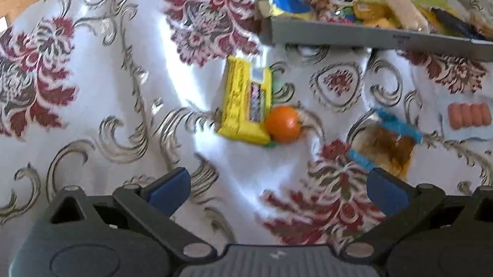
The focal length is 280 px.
In the real scene, the small round orange fruit @ (283, 123) and the yellow rectangular wrapped bar @ (244, 101) are separated by 4.8 cm, point to point.
From the image, the width of the yellow rectangular wrapped bar is estimated at 5.3 cm.
To fit around the small round orange fruit, the fingers should spread 3.6 cm.
The yellow rectangular wrapped bar sits 28.4 cm from the camera.
